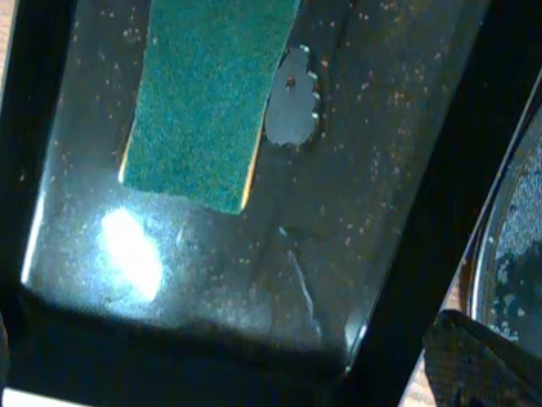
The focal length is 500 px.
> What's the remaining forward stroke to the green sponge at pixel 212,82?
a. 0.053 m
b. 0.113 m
b.
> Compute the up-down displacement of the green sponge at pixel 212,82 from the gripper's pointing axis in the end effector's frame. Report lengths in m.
up: 0.015 m
